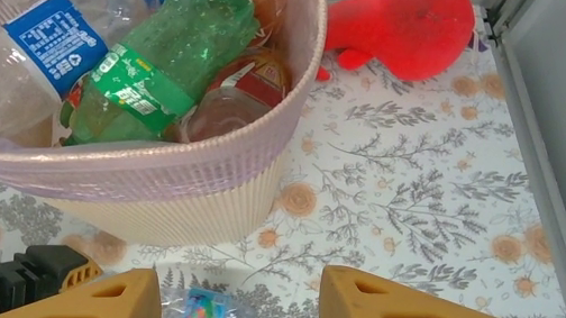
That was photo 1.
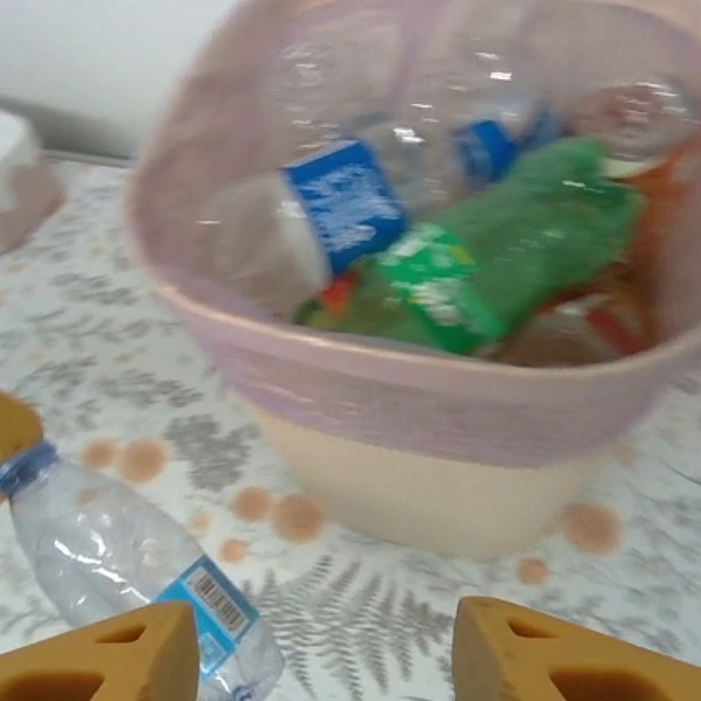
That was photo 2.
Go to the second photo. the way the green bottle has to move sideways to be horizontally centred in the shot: left.
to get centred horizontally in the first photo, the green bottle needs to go right.
